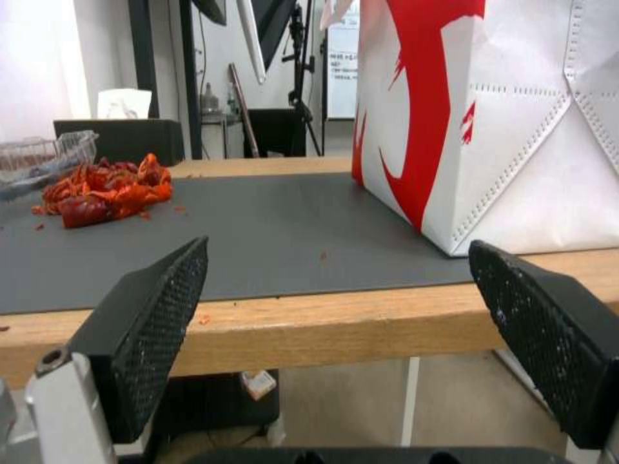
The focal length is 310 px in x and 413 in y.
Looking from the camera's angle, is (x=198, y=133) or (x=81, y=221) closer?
(x=81, y=221)

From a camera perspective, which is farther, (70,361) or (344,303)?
(344,303)

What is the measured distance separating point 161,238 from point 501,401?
1.427 m

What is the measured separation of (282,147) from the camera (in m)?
2.668

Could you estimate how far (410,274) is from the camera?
216 millimetres

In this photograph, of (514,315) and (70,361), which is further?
(514,315)

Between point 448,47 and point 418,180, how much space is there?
8.1 cm

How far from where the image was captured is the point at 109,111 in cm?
70.3

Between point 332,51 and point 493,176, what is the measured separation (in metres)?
2.404

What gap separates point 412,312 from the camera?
17.7 centimetres

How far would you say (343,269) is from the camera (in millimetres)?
227

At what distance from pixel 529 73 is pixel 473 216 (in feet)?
0.274

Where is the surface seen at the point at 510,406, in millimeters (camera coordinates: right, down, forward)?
(804, 520, 1246)

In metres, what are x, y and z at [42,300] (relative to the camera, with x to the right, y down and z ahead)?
(-0.176, 0.032, 0.203)

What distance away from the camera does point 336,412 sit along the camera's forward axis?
3.923 feet

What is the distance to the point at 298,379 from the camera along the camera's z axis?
4.396ft

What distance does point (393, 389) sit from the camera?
1310 mm
